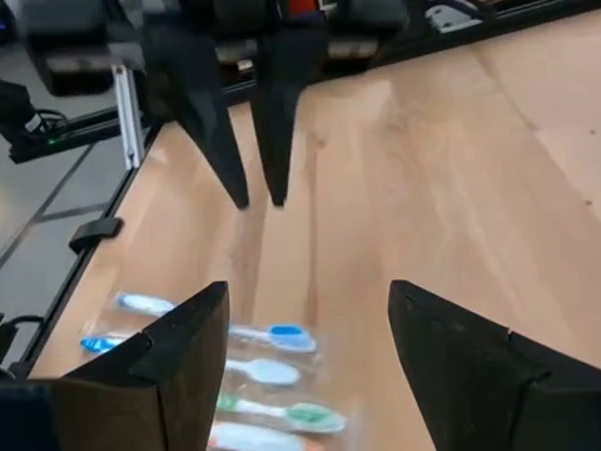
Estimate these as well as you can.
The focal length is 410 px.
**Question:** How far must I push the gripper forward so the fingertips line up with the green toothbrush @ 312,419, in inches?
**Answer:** 3.0 in

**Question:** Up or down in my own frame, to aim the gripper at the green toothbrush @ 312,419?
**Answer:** down

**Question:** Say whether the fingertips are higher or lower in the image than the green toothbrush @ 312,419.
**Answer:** higher

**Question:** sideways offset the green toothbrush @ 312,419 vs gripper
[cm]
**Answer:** 1.4 cm right

